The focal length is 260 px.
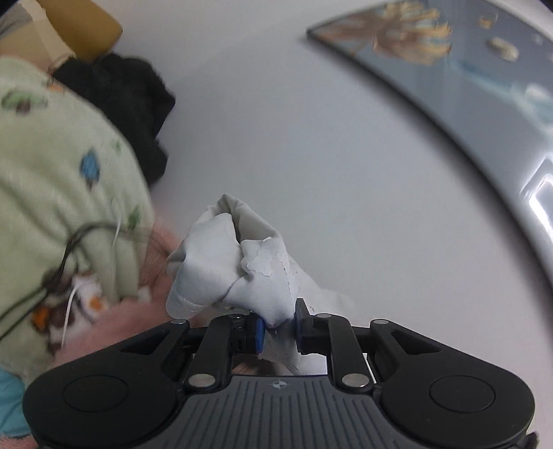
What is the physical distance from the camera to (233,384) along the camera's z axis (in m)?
0.057

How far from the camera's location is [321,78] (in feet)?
1.899

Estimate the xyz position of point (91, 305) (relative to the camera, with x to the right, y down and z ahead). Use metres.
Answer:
(-0.209, 0.087, 0.228)

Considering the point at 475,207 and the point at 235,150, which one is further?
the point at 235,150

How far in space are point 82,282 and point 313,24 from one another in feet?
3.303

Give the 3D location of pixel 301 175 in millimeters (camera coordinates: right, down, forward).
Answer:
(46, -91, 477)

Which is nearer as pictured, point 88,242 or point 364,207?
point 88,242

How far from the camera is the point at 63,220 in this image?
241mm

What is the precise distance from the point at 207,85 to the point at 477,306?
947 millimetres

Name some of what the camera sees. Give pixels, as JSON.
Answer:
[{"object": "white garment", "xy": [239, 267]}, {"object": "pale green patterned blanket", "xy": [49, 193]}, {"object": "black cloth", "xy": [136, 101]}]

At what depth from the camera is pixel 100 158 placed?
13.02 inches

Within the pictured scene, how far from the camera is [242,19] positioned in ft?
2.934

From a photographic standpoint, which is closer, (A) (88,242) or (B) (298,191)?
(A) (88,242)

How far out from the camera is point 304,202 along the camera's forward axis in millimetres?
449

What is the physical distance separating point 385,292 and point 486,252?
0.174 m

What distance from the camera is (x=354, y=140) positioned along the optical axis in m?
0.463

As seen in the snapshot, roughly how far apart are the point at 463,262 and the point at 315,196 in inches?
10.51

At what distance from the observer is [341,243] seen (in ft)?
1.286
